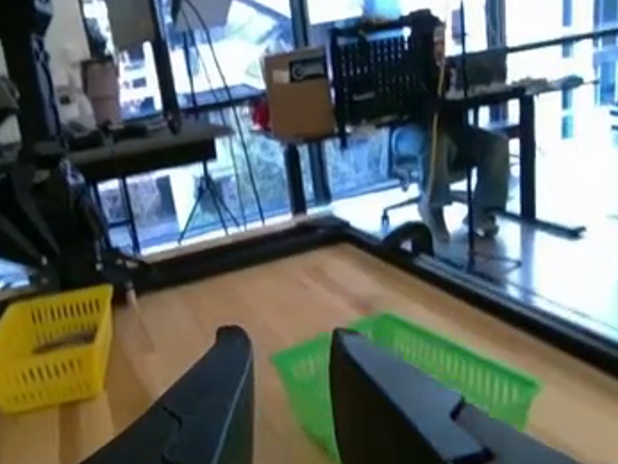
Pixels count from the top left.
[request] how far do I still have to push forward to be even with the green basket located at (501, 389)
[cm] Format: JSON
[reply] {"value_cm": 23.0}
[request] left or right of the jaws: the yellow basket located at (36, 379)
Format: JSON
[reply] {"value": "left"}
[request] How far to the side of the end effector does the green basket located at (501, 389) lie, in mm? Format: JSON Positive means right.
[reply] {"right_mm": 159}
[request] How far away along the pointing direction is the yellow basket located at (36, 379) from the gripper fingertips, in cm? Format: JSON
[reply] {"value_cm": 33.9}
